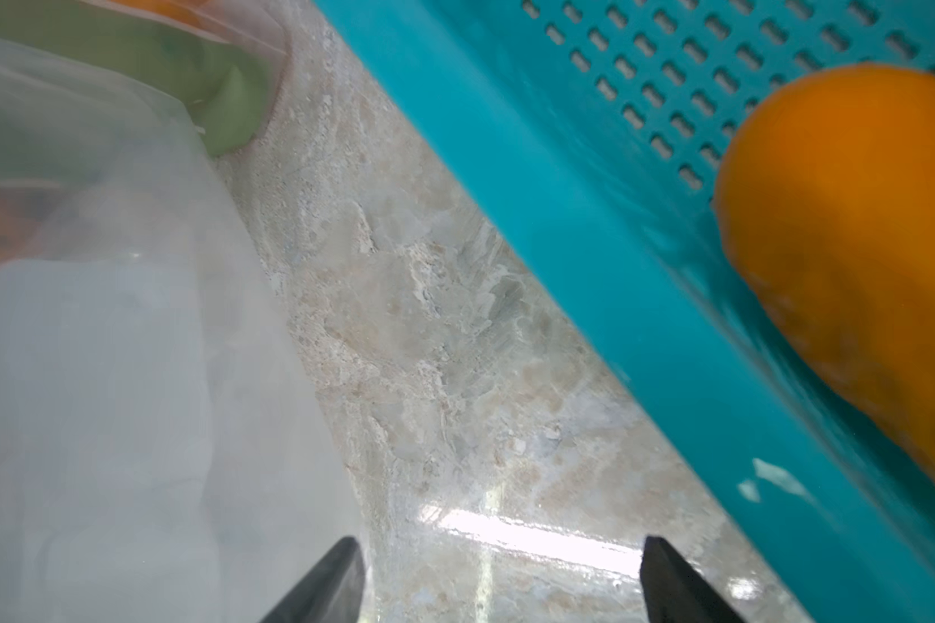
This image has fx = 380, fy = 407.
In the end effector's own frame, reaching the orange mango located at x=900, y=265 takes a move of three inches right, three inches up and zero inches forward.
